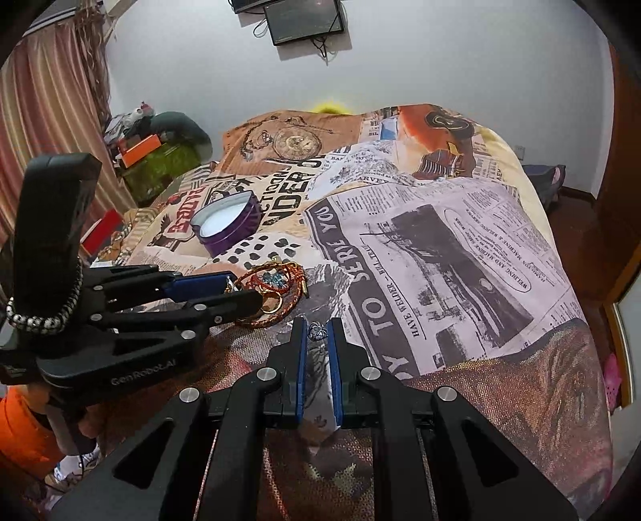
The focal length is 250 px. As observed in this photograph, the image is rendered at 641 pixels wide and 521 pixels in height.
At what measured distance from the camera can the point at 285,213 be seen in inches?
12.81

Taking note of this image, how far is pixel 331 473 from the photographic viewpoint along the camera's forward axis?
7.7cm

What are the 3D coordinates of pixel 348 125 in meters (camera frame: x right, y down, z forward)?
(0.115, -0.439, 0.686)

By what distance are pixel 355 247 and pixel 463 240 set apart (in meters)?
0.118

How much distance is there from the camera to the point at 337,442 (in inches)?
3.58

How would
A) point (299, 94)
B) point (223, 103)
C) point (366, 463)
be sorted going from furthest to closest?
point (223, 103)
point (299, 94)
point (366, 463)

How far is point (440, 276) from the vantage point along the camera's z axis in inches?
6.89

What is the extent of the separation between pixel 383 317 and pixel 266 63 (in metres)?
1.572

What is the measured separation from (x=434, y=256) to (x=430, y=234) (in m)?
0.044

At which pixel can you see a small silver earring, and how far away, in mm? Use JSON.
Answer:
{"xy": [316, 332], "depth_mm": 146}

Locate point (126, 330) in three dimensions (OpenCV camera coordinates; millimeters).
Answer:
(-92, 32, 94)

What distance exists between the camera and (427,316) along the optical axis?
0.148 meters

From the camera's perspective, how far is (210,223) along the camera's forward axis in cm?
31.0

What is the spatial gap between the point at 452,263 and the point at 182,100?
6.418 feet

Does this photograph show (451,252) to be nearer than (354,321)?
No

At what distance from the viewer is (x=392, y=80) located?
1.023m

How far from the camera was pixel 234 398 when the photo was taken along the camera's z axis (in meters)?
0.062

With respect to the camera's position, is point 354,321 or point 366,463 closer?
point 366,463
